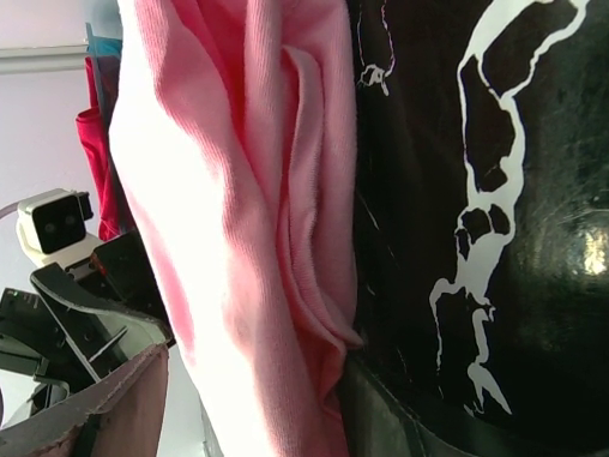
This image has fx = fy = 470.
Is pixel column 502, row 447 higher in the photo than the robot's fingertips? no
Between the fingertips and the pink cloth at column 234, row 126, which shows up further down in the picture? the fingertips
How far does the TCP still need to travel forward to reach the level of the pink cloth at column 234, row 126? about 3.0 cm
